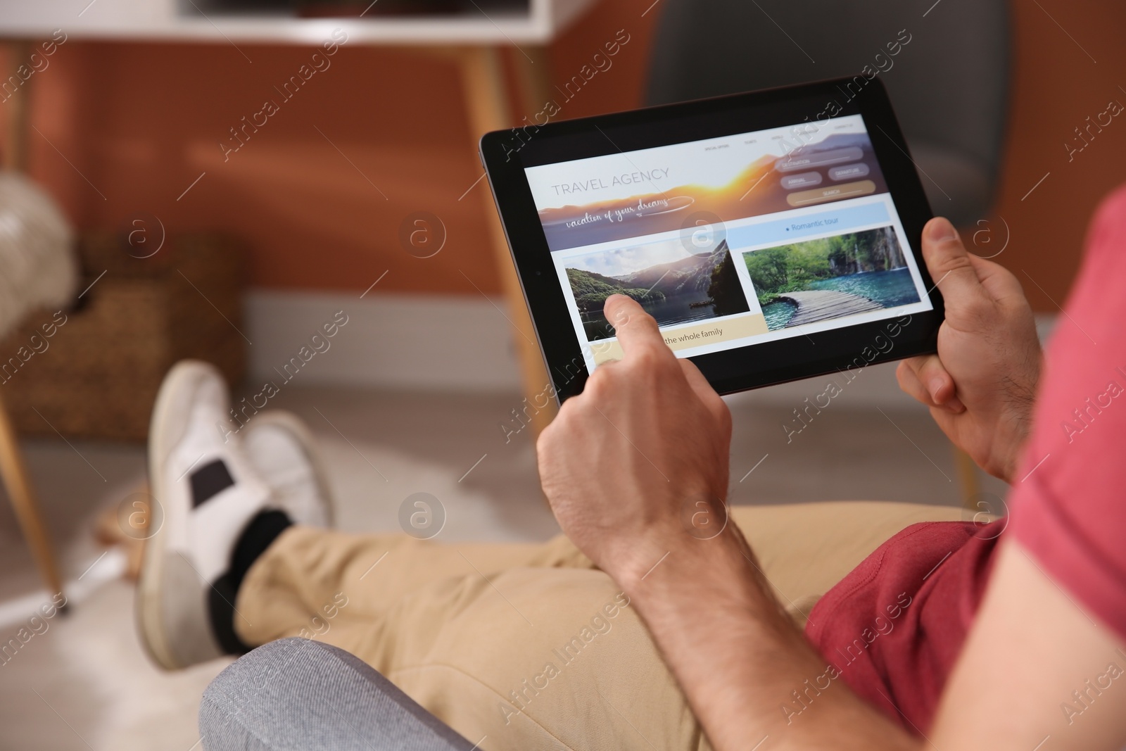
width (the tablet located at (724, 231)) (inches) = 7
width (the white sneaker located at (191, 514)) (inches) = 4
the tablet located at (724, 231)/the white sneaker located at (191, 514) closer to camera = tablet
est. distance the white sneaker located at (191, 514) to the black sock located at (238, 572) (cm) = 7
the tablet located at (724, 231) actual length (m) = 0.26
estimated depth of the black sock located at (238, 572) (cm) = 117
